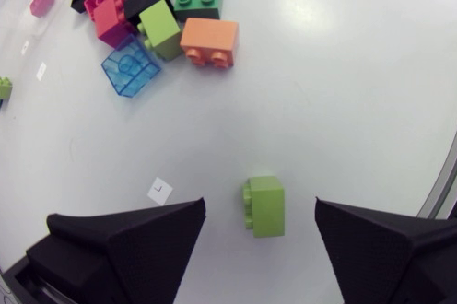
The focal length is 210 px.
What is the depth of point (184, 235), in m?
0.083
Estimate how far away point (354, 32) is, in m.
0.141
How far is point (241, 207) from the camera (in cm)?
14.9
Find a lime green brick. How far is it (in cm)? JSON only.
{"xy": [268, 211], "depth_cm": 11.8}
